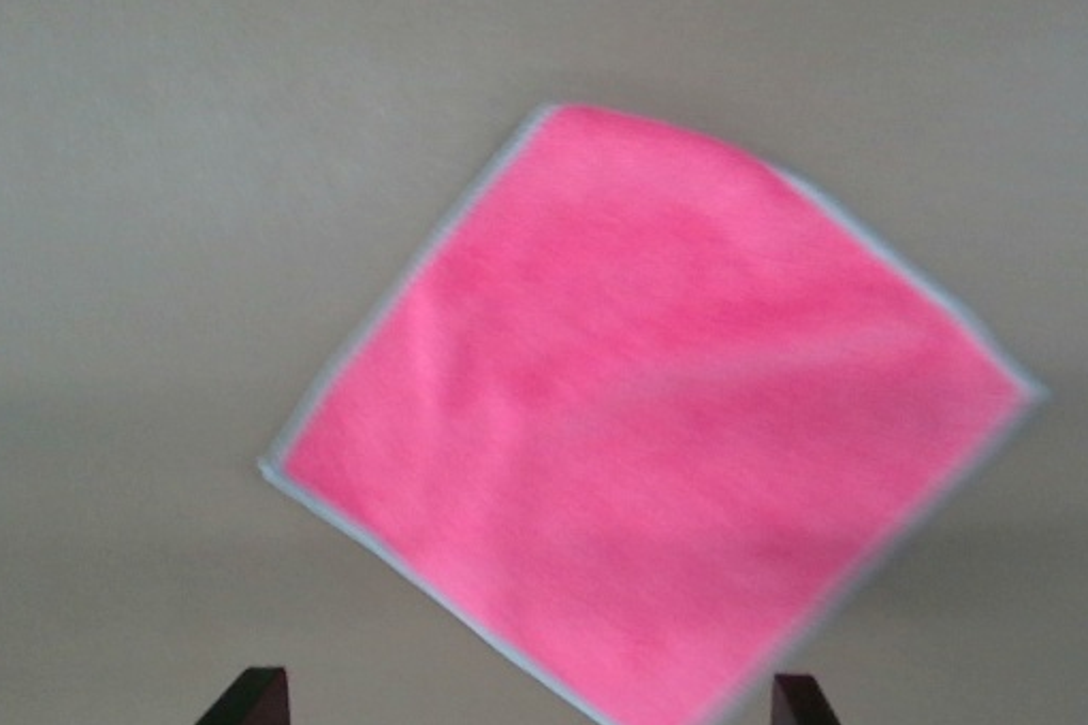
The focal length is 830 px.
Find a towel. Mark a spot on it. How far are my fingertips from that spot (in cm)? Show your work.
Where the fingertips would meet: at (537, 691), depth ≈ 16.4 cm
Towel: at (651, 404), depth ≈ 35.2 cm
Ahead = object depth - fingertip depth = 35.2 - 16.4 = 18.8 cm
Right of the fingertips ≈ 3.6 cm
Down from the fingertips ≈ -5.4 cm
Total distance = √(ahead² + right² + down²) = √(18.8² + 3.6² + (-5.4)²) = 19.9 cm
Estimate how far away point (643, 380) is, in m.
0.350
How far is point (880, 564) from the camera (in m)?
0.361
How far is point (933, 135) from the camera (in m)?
0.330
